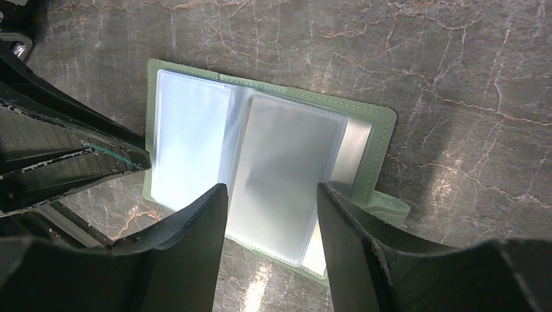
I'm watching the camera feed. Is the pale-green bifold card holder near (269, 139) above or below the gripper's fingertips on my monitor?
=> above
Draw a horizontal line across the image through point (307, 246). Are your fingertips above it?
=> yes
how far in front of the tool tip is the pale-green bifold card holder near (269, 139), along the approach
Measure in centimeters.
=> 3.1
